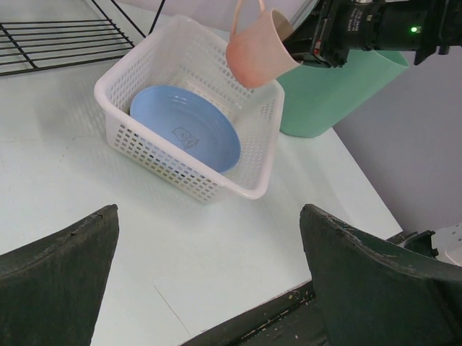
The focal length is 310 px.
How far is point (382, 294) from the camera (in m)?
0.078
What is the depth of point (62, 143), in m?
0.433
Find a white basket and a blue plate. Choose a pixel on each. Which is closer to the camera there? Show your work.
White basket: pixel (177, 58), depth ≈ 64.3 cm
Blue plate: pixel (170, 109), depth ≈ 55.1 cm
Compare the depths: 55.1 < 64.3
Closer to the camera: blue plate
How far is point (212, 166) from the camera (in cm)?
51.8
